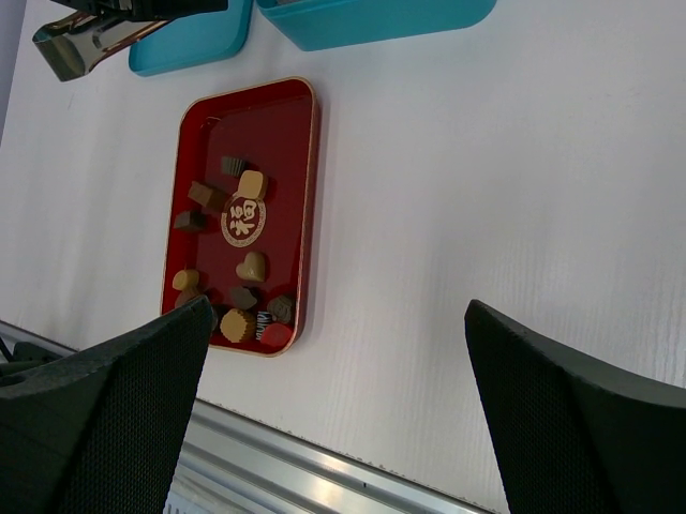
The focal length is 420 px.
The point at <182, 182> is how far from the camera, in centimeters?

42.5 cm, roughly.

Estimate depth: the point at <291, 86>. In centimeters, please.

It's roughly 36.7 cm from the lens.

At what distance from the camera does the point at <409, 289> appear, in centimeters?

The point at <409, 289> sits about 30.8 cm away.

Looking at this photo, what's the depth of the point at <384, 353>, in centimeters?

That's 31.3 cm.

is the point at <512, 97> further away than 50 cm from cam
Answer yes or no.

no

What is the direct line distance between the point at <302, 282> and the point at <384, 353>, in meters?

0.086 m

